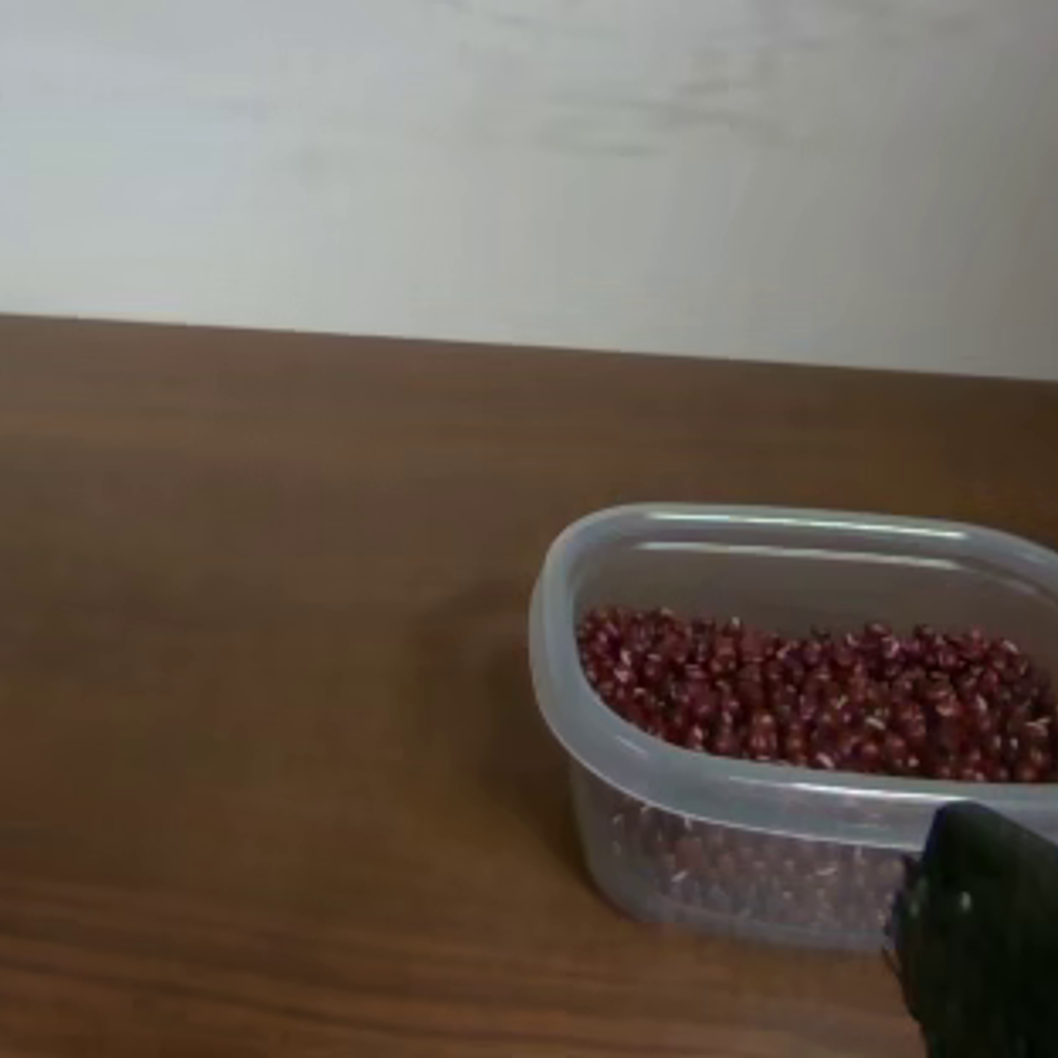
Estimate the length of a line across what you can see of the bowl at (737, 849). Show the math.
Actual size ≈ 12.1 cm
Opposite edges: (878, 517), (878, 941)
Size in the image = 941 - 517 = 424 px
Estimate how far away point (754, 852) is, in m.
0.256
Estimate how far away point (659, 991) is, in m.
0.274
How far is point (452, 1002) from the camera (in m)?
0.270
